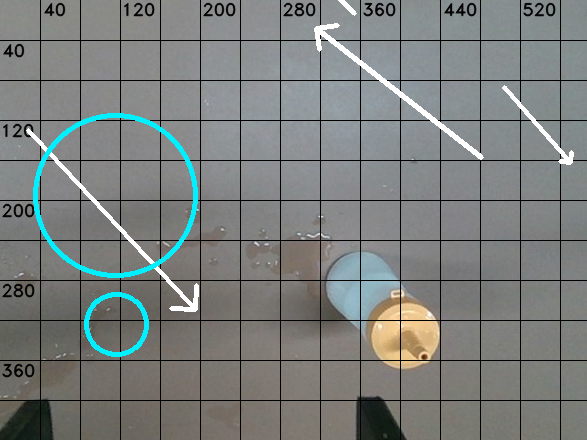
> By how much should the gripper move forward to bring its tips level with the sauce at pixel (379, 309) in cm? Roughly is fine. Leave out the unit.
23
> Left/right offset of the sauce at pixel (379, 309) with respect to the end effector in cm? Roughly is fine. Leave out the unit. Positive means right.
12
